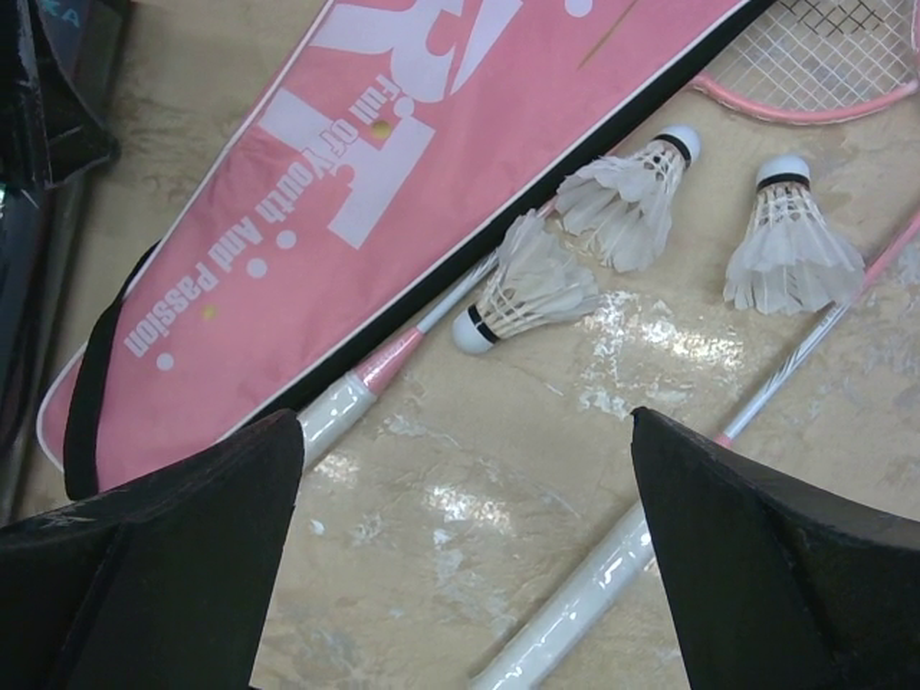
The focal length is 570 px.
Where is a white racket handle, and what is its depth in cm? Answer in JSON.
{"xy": [582, 600], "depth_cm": 31.1}
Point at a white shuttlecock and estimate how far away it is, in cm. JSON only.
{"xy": [794, 266], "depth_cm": 27.6}
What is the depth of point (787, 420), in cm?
32.1
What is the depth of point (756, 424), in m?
0.32
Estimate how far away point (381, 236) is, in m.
0.33
